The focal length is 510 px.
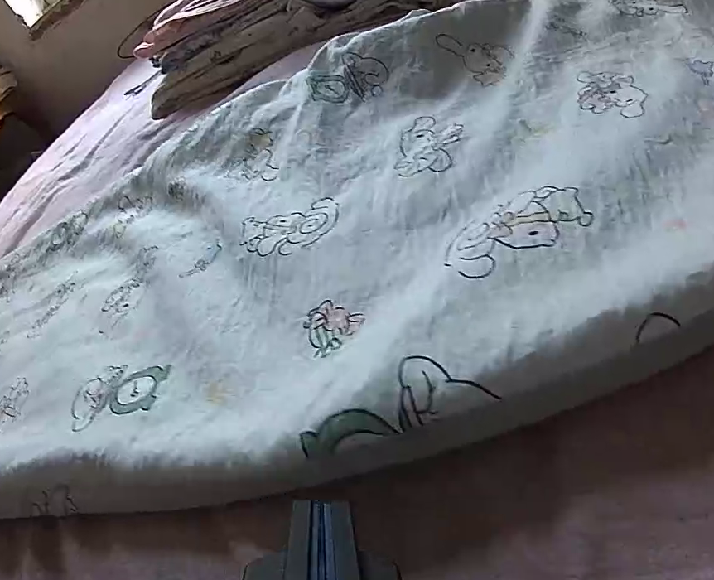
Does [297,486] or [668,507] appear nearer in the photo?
[668,507]

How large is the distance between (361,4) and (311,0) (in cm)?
5.4

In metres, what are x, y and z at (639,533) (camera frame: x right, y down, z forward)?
(0.066, 0.052, 0.094)

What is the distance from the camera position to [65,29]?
4.175 ft

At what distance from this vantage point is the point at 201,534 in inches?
5.46

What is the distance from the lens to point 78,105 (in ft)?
4.741

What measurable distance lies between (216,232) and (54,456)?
0.467ft

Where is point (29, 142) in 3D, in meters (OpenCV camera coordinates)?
(-1.063, -0.544, 1.399)

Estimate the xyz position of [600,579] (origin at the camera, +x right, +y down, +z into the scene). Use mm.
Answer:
(56, 61, 90)

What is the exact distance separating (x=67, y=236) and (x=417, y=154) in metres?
0.304

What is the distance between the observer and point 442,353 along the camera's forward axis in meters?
0.123

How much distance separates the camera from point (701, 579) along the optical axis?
8.0 centimetres

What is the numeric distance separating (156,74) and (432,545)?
993 millimetres

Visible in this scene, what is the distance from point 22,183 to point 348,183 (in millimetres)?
883

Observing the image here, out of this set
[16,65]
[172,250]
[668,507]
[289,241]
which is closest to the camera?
[668,507]

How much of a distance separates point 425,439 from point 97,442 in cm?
12.4

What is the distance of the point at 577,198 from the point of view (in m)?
0.156

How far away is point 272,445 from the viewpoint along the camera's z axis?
0.129m

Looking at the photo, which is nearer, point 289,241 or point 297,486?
point 297,486

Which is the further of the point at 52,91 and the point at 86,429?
the point at 52,91

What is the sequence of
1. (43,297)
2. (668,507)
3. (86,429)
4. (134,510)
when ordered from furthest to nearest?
(43,297) → (86,429) → (134,510) → (668,507)

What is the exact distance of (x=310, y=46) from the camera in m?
0.487

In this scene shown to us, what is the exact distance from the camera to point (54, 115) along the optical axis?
1463 millimetres
